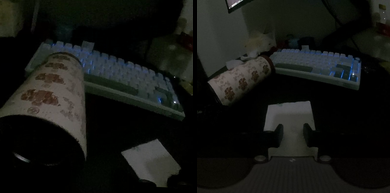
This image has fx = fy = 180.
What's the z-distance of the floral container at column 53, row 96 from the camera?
Depth: 13.2cm.
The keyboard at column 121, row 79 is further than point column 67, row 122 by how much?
That's about 22.2cm.
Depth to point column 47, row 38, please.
That's 40.0cm.
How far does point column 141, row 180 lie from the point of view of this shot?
Approximately 19.4cm.
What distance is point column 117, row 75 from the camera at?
It's roughly 34.7cm from the lens.
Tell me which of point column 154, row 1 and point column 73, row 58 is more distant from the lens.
Point column 154, row 1 is farther.
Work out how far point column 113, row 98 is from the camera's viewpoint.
It's about 31.4cm away.
